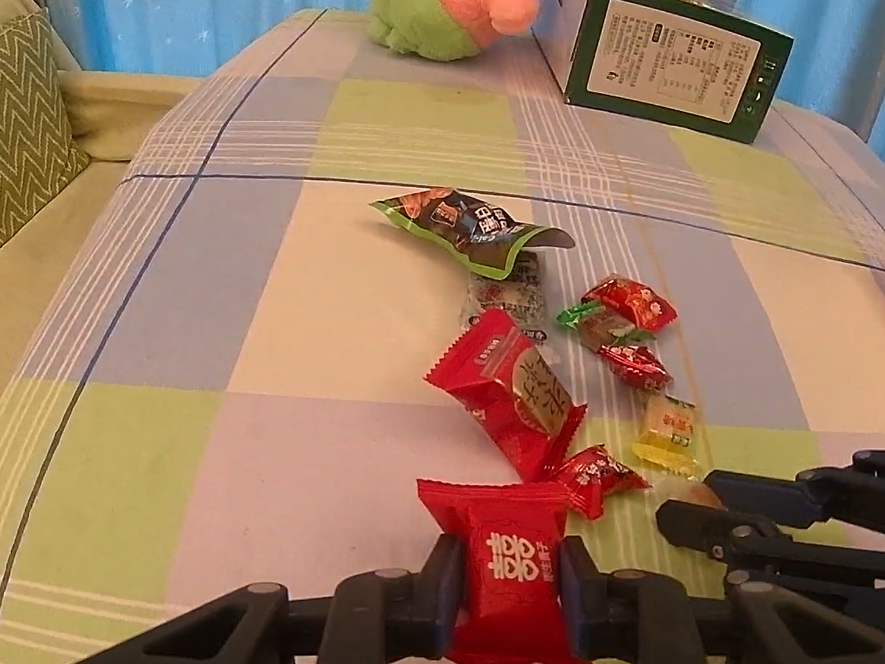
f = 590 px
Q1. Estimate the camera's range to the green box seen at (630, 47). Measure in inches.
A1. ~17.2 in

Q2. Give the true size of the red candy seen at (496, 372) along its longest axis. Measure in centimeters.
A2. ~6.3 cm

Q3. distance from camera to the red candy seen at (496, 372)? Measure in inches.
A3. ~8.7 in

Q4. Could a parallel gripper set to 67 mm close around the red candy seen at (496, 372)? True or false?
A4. true

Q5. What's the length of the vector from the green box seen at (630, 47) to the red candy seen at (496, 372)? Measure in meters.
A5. ~0.389 m

